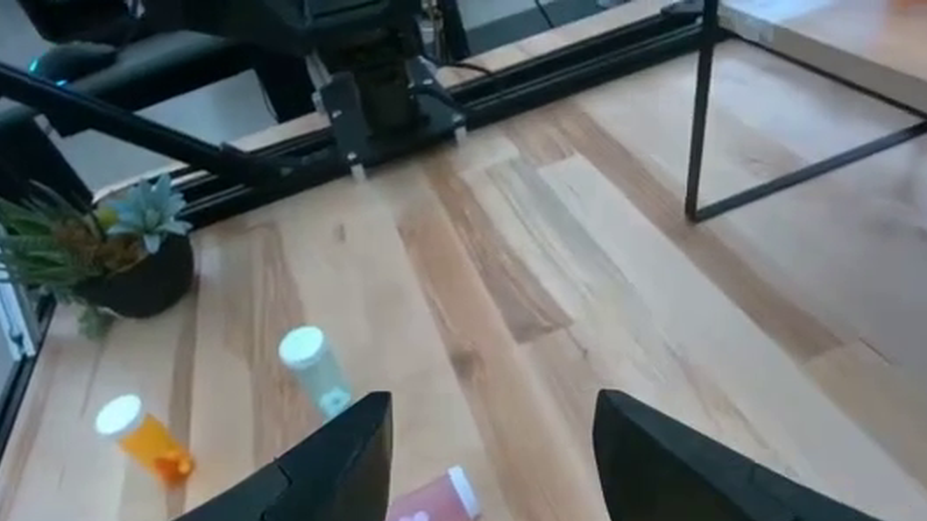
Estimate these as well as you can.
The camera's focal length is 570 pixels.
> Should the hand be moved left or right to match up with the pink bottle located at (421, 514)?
It's left for the pink bottle located at (421, 514).
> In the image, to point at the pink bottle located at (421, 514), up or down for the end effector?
Shift down, then it points at the pink bottle located at (421, 514).
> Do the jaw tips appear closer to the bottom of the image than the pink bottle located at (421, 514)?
No.
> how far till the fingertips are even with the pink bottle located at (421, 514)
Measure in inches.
About 5.6 inches along the axis.
